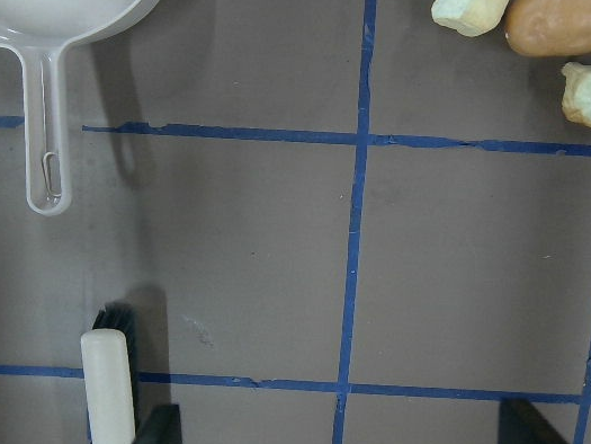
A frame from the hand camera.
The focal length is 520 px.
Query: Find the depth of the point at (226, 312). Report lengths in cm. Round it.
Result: 50 centimetres
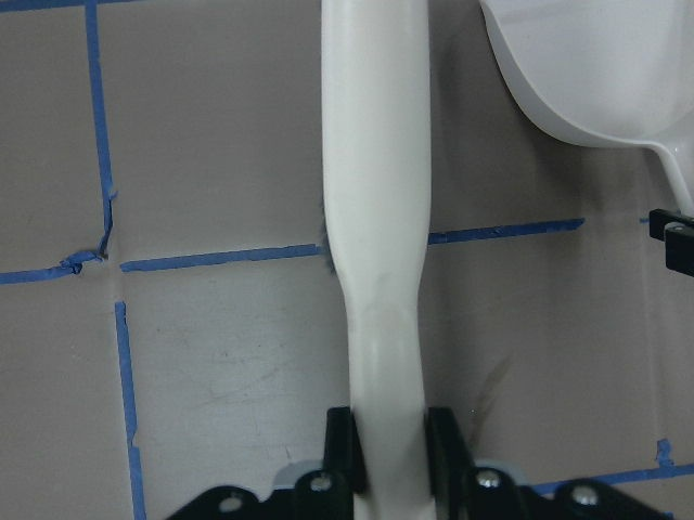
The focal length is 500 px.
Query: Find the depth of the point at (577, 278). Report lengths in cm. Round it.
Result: 46 centimetres
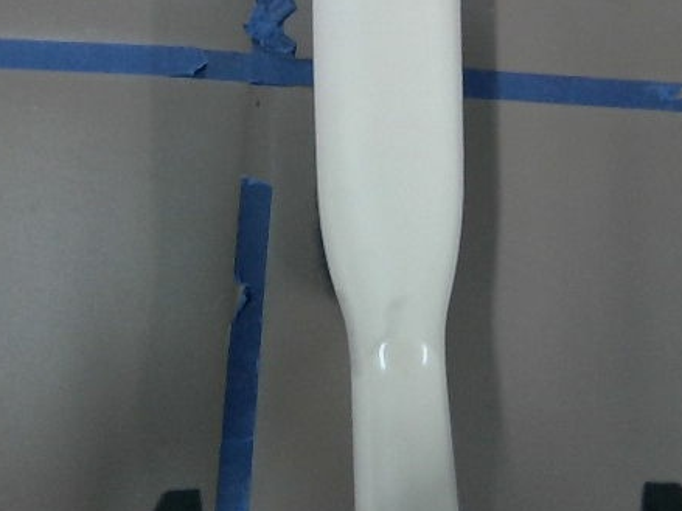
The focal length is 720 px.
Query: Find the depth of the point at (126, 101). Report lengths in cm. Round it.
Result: 23 centimetres
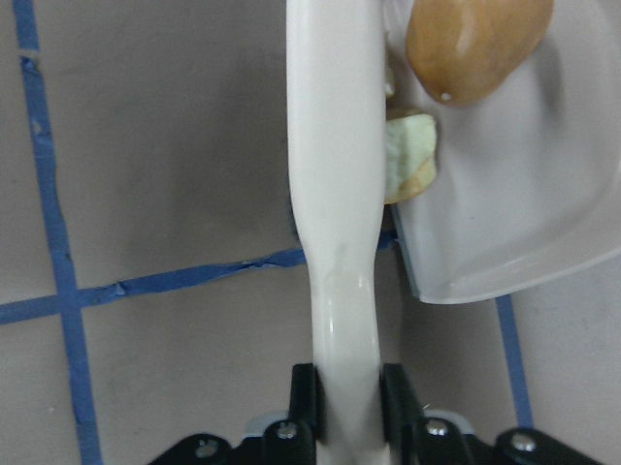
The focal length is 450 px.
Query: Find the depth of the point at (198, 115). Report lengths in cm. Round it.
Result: 24 centimetres
